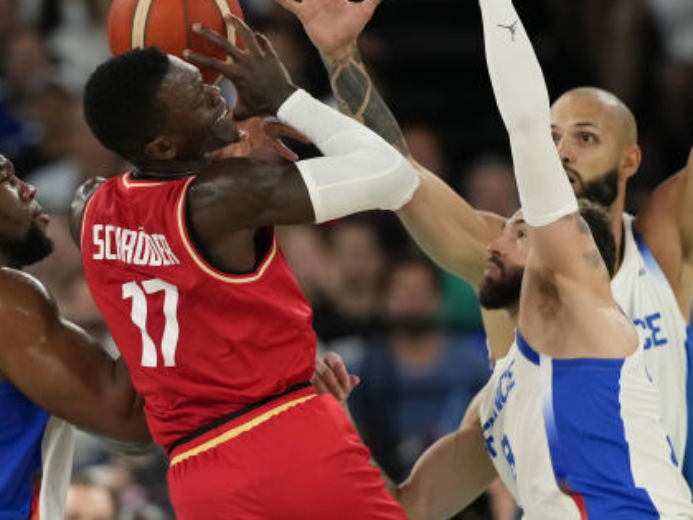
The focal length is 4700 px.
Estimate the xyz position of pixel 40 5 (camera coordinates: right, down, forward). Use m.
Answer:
(-1.69, -1.41, 26.01)

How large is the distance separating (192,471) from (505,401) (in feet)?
4.01

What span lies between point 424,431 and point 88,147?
147 inches

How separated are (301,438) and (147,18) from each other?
126 cm

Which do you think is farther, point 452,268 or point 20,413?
point 452,268

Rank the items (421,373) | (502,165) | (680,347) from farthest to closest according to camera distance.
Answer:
(502,165) → (421,373) → (680,347)

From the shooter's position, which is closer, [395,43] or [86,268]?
[86,268]

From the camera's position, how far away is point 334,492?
1152 centimetres

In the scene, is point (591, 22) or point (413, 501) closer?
point (413, 501)

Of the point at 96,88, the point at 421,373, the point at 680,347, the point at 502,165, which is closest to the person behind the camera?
the point at 96,88

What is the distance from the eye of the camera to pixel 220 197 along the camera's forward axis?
11197 millimetres

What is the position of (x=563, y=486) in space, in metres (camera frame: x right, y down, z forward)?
(0.56, 0.58, 12.15)

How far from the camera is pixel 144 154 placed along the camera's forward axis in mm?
11596

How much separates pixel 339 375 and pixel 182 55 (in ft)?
3.53

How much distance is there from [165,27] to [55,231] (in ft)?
35.8

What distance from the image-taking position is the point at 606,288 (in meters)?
12.1

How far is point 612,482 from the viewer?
1203 cm

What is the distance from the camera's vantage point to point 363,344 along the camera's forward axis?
21.0m

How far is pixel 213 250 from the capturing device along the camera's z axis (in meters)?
11.3

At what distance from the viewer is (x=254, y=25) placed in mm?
24524

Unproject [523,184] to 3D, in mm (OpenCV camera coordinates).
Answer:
(446, -191, 11832)

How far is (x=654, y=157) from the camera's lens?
87.1ft

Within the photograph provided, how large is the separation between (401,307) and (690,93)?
4.79 m
